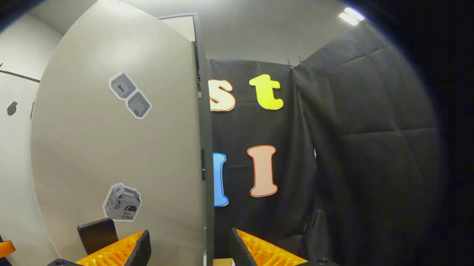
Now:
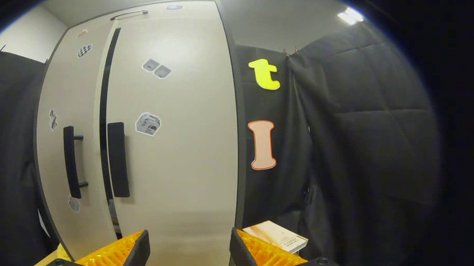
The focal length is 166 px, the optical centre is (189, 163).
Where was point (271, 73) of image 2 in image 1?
[274, 90]
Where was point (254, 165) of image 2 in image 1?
[253, 192]
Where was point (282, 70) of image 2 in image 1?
[286, 85]
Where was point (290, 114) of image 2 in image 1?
[294, 136]
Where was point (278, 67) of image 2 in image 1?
[281, 83]
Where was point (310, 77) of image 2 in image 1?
[315, 92]
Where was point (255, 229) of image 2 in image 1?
hidden
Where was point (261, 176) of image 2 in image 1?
[261, 202]
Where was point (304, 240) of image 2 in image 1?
out of view
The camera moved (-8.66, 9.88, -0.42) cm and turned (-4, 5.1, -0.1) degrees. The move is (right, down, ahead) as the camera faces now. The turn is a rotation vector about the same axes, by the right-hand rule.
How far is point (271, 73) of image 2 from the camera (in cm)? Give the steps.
In image 1: (274, 90)
Lens distortion: too large to triangulate
Depth ≈ 79.7 cm
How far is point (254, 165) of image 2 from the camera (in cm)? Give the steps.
In image 1: (253, 192)
Lens distortion: too large to triangulate
Depth ≈ 81.8 cm
